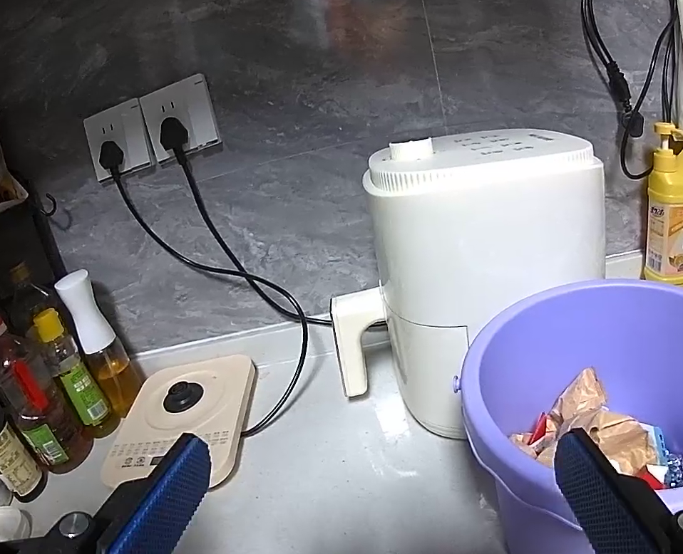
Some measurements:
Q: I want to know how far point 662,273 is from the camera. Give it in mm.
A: around 483 millimetres
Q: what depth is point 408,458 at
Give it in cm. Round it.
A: around 39 centimetres
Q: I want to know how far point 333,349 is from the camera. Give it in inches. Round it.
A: around 23 inches
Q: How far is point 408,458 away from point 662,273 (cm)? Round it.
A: around 43 centimetres
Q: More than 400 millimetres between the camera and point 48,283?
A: yes
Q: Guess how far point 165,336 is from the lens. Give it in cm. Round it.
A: around 60 centimetres
